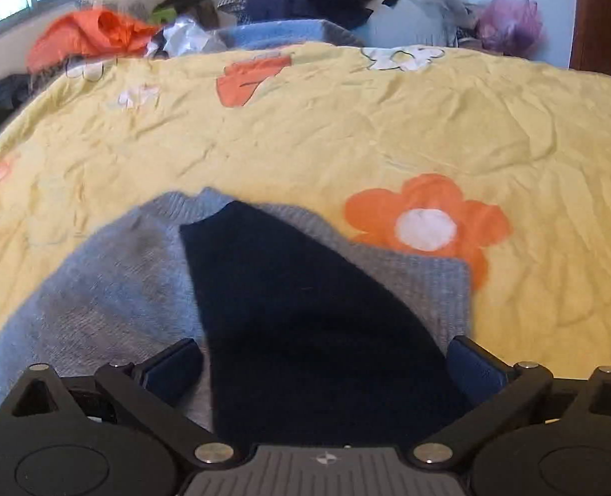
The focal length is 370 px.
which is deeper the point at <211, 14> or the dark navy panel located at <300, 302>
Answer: point at <211, 14>
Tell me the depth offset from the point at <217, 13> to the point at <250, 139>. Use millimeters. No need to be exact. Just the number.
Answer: -1748
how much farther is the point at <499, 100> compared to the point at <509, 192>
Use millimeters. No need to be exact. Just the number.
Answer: 80
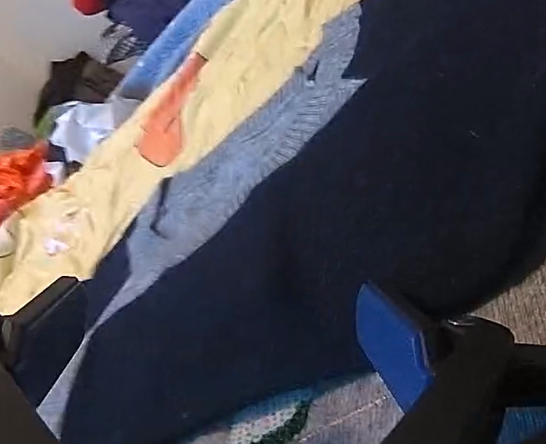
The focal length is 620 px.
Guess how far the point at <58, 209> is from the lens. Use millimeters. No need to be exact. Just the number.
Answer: 656
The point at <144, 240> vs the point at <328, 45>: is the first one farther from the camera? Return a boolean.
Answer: True
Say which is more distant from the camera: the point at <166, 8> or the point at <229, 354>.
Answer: point at <166, 8>
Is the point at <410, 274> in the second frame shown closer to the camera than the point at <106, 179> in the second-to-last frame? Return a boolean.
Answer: True
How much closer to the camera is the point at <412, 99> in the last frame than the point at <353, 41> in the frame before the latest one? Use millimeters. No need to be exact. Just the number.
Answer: 489
